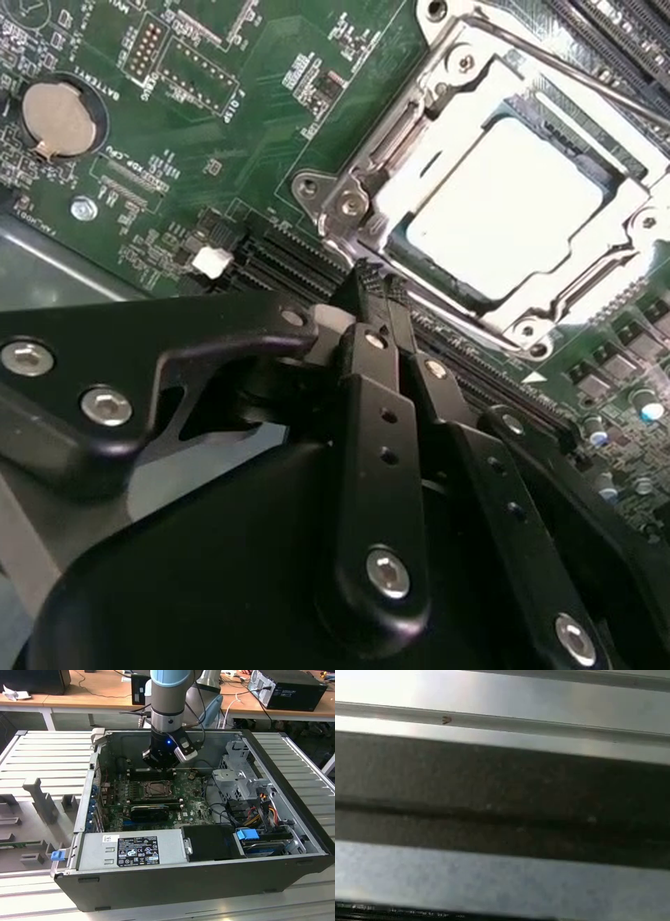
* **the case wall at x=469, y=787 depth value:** 0.035 meters
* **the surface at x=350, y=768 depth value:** 0.034 meters
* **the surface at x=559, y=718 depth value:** 0.228 meters
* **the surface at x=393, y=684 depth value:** 0.216 meters
